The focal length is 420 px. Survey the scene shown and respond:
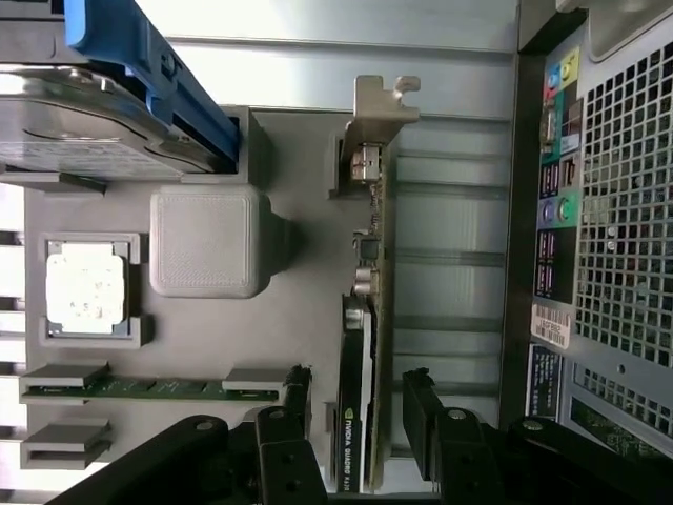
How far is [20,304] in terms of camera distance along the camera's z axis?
0.828 ft

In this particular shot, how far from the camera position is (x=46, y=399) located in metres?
0.217

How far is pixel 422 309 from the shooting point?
249 mm

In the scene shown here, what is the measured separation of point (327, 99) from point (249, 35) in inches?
2.37

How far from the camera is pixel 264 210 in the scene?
0.355ft

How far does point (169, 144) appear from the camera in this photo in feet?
0.491

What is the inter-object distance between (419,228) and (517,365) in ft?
0.315

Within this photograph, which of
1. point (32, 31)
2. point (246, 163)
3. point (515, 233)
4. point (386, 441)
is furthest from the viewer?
point (386, 441)

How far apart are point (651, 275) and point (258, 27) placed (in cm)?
23.4

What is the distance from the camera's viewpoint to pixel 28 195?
0.791 feet

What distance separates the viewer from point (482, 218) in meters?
0.245

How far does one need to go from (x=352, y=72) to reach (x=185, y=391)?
0.206m

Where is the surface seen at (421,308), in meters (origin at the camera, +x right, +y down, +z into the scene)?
(0.051, 0.031, 0.249)

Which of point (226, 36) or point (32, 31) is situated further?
point (226, 36)

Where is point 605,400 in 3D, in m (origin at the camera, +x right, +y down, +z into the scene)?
(0.127, 0.067, 0.192)

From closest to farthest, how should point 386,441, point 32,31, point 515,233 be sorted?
1. point 32,31
2. point 515,233
3. point 386,441

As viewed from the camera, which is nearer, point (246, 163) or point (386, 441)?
point (246, 163)

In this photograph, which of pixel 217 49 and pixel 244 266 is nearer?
pixel 244 266

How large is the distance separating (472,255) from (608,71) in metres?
0.112

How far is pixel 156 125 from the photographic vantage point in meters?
0.127

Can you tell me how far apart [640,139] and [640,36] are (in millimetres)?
40

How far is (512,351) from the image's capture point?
0.233 meters

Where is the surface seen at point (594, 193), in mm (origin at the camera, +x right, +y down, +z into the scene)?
(115, -29, 181)
